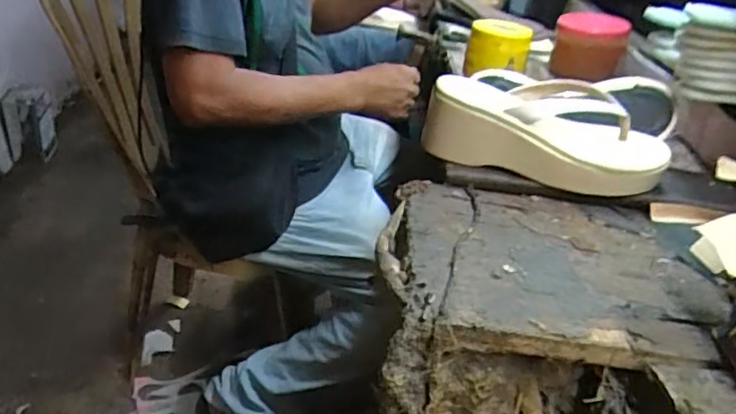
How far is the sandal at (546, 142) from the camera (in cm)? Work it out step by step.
Opposite edges: (429, 99), (669, 160)
Physical size ≈ 26.8 cm
Size in pixels = sqrt((669 - 429)^2 + (160 - 99)^2) = 248 px
Focal length ≈ 600 px
Distance = focal length * physical size / size in pixels = 600 * 26.8 / 248 = 64.8 cm
